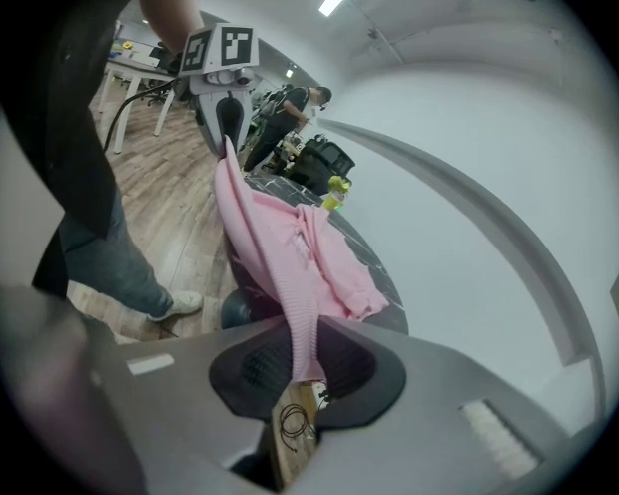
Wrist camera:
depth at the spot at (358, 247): 68.6 cm
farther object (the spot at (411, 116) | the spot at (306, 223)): the spot at (411, 116)
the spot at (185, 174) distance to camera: 116.7 cm
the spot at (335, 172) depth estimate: 108.8 cm
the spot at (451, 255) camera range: 70.3 cm
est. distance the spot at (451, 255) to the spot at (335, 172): 99.7 cm
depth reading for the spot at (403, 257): 94.5 cm
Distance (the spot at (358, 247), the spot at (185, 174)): 171.1 cm
